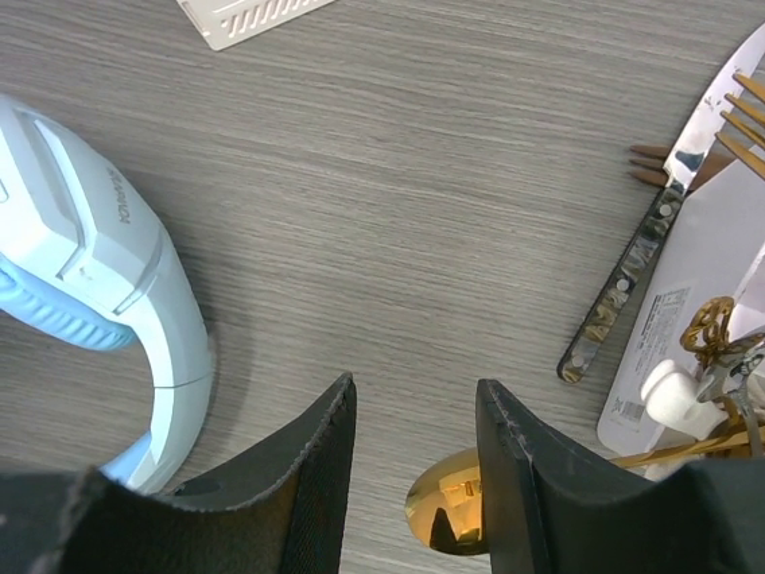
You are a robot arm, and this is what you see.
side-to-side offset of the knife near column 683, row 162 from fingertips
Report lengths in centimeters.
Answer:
Looks like 13.8 centimeters to the right.
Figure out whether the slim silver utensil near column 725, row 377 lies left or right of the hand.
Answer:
Right, no doubt.
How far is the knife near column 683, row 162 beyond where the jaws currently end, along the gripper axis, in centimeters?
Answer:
That'd be 16.3 centimeters.
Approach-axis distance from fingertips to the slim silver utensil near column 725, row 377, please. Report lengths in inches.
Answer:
Still 0.3 inches.
